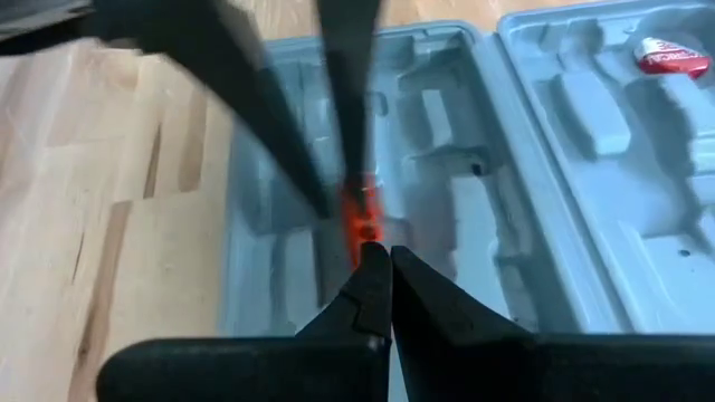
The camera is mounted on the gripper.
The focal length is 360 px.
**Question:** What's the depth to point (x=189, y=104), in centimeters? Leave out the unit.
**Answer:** 20.2

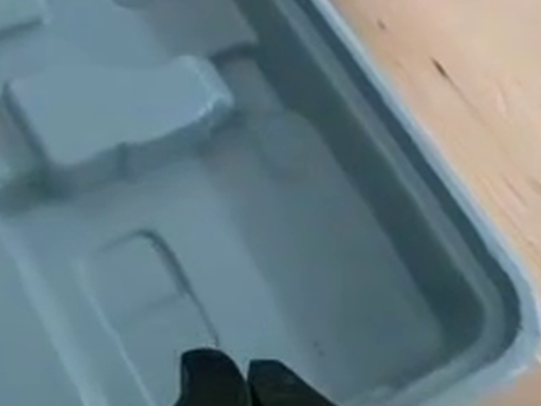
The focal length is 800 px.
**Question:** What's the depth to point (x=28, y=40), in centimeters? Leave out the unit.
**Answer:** 15.7

